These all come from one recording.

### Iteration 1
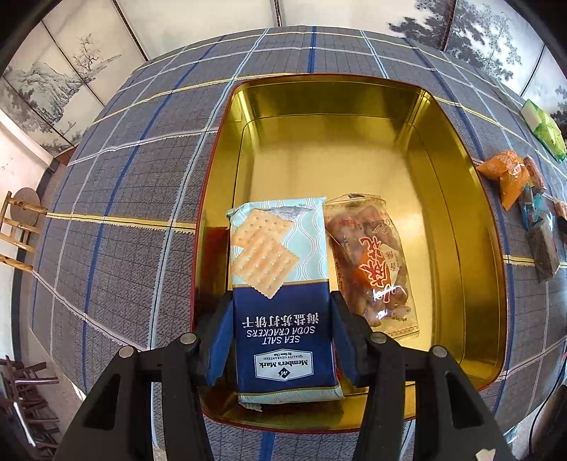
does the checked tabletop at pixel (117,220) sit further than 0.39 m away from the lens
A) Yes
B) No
B
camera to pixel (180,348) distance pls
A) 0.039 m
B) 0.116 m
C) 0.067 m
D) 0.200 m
C
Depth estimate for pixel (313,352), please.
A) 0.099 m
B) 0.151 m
A

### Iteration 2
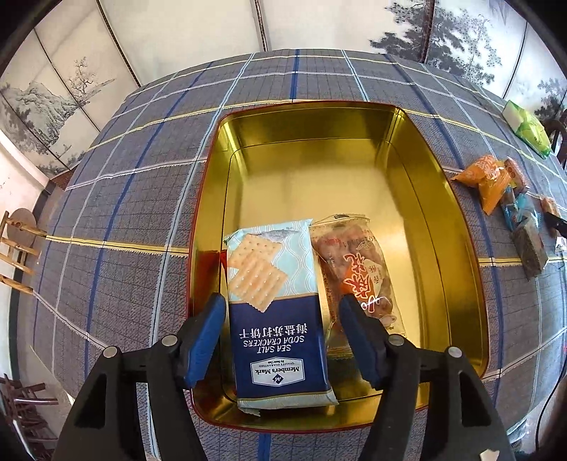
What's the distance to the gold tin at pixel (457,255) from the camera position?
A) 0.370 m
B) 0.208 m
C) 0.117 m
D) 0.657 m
C
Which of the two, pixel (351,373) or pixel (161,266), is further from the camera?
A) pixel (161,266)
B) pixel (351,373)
A
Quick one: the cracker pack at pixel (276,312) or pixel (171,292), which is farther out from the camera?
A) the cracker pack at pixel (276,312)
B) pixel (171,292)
B
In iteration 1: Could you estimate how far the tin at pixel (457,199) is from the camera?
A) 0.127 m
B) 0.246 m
A
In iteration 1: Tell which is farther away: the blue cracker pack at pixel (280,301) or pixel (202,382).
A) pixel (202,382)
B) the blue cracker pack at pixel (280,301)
B
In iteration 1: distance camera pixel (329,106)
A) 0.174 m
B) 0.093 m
A
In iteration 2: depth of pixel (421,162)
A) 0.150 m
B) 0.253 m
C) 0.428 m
A
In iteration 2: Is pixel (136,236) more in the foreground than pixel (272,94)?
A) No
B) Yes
B
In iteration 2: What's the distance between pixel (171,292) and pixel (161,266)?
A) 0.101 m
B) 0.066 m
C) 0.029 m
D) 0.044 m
C
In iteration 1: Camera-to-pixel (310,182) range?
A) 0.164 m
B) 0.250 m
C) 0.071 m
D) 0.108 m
A
